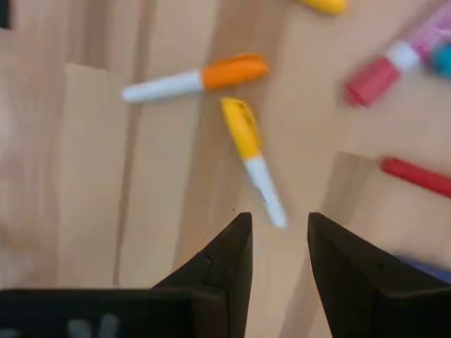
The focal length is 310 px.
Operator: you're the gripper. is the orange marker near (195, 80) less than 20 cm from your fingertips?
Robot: yes
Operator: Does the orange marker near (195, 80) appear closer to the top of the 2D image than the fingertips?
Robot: Yes.
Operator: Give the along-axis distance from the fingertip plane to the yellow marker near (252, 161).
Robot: 7.5 cm in the pointing direction.
